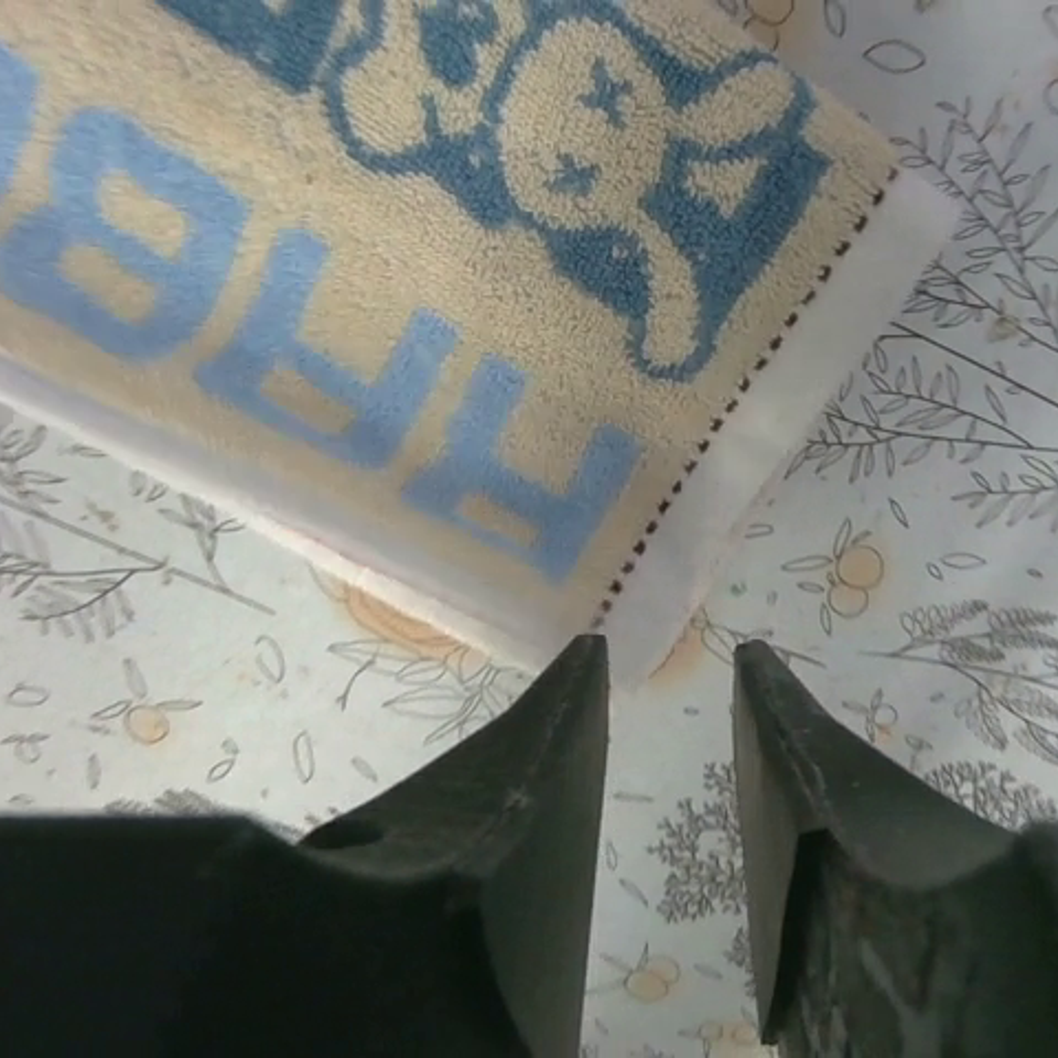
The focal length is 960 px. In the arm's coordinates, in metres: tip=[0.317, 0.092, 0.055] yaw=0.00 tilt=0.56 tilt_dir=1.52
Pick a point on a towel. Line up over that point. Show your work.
Towel: at (402, 254)
Spot straight below the gripper: (664, 562)
Gap right in the image ≈ -0.046 m
Gap up in the image ≈ 0.059 m
Image right, in the arm's axes = (cos(yaw), sin(yaw)) = (cos(0.00), sin(0.00)) = (1.000, 0.000)
Image up, in the arm's axes = (-sin(yaw), cos(yaw)) = (0.000, 1.000)
Move = gap right × image right + gap up × image up = -0.046 × (1.000, 0.000) + 0.059 × (0.000, 1.000) = (-0.046, 0.059) m
Goal = tip + move = (0.317, 0.092) + (-0.046, 0.059) = (0.271, 0.151) m
Distance to move = √((-0.046)² + 0.059²) = 0.075 m
Lined up already (within 0.02 m)? 0.075 ≥ 0.02, so no
